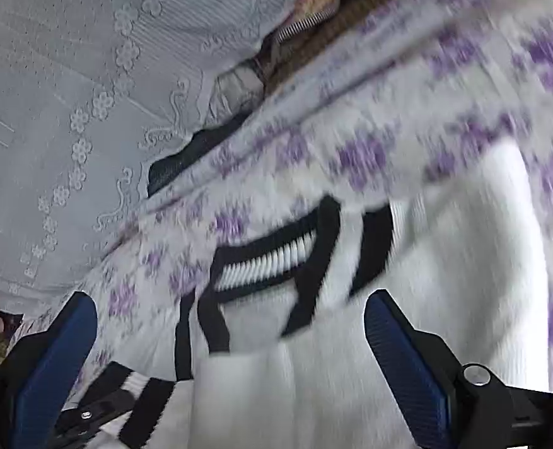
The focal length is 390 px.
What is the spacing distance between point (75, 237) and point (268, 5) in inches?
24.85

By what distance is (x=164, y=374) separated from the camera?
0.34 metres

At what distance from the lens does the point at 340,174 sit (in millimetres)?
293

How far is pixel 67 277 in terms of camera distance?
34.26 inches

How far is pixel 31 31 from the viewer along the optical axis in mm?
483

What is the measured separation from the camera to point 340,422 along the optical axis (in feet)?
0.58

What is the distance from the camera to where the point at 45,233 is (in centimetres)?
77.1

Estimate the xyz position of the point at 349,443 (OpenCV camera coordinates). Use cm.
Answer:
(3.7, 10.6, 16.5)

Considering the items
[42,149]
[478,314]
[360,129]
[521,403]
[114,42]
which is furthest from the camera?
[42,149]

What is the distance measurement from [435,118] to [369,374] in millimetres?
159

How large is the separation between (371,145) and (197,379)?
0.21 m

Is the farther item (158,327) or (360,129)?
(158,327)

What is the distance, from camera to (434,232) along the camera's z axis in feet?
0.65

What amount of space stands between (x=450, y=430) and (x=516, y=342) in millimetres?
80

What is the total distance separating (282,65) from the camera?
0.52m

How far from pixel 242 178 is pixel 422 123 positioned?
0.651 feet

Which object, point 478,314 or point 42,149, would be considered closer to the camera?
point 478,314

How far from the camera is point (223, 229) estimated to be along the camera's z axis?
0.39 m

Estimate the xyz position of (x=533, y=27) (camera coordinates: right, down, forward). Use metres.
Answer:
(0.166, -0.116, 0.181)

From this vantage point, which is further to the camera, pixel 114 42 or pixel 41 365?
pixel 114 42

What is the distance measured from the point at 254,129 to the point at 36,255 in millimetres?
738

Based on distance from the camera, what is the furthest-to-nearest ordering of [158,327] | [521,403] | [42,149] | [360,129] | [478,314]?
[42,149]
[158,327]
[360,129]
[478,314]
[521,403]

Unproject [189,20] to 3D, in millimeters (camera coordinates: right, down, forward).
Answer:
(-112, -272, 459)
